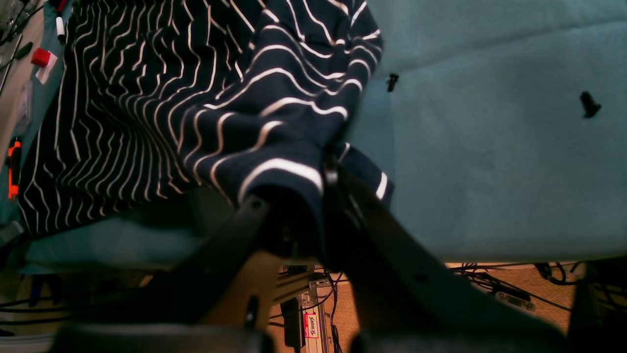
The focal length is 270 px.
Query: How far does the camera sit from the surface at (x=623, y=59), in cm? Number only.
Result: 19.3
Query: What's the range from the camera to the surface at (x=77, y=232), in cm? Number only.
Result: 40.3
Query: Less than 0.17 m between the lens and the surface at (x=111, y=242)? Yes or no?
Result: No
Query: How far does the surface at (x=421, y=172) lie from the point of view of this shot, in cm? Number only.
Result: 22.8
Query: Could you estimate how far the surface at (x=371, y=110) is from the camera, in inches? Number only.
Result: 10.1
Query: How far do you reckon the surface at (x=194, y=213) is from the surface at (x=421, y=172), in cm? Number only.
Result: 25.6
